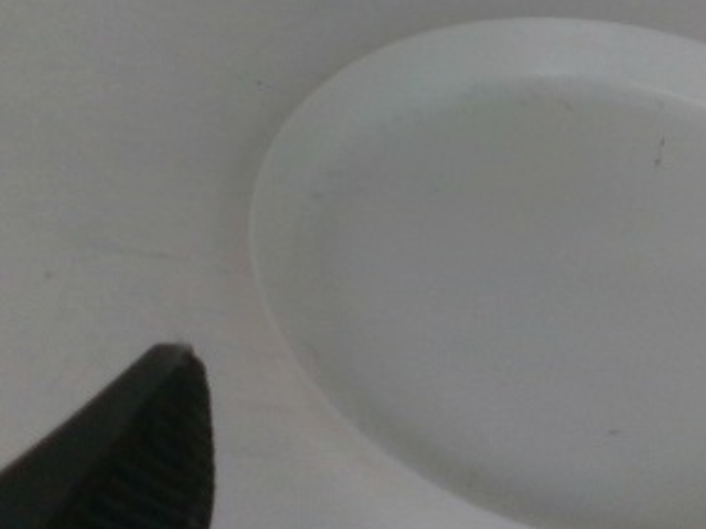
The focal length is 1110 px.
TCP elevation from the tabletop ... 123 mm.
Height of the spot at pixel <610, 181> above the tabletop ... 0 mm.
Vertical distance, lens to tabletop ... 222 mm.
